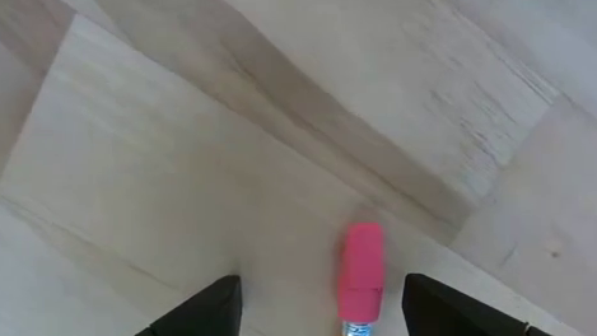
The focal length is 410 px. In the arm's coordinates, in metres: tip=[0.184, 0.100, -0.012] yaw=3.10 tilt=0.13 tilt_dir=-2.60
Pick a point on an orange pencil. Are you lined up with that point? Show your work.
Orange pencil: pixel (353, 335)
Where the gripper would land: (315, 290)
Offset right in the image ≈ 0.009 m
Offset up in the image ≈ -0.012 m
Image right, in the arm's axes = (cos(yaw), sin(yaw)) = (cos(3.10), sin(3.10)) = (-0.999, 0.042)
Image up, in the arm's axes = (-sin(yaw), cos(yaw)) = (-0.042, -0.999)
Move = offset right × image right + offset up × image up = 0.009 × (-0.999, 0.042) + (-0.012) × (-0.042, -0.999) = (-0.008, 0.012) m
New position = tip + move = (0.184, 0.100) + (-0.008, 0.012) = (0.176, 0.112) m
Distance to move = √((-0.008)² + 0.012²) = 0.014 m
Lined up (within 0.02 m)? 0.014 < 0.02, so yes
